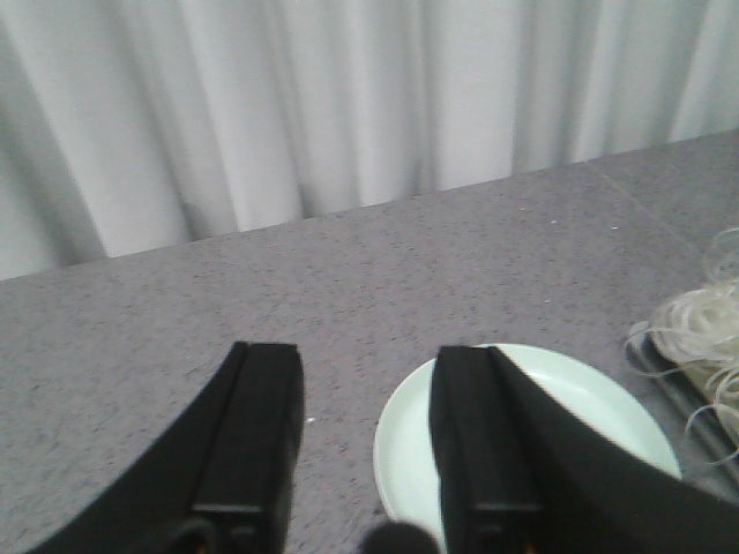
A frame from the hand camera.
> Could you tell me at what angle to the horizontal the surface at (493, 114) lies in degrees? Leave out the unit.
89
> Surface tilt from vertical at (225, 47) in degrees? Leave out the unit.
1
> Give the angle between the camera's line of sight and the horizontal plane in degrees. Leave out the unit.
40
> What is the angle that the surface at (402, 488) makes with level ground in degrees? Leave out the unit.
29
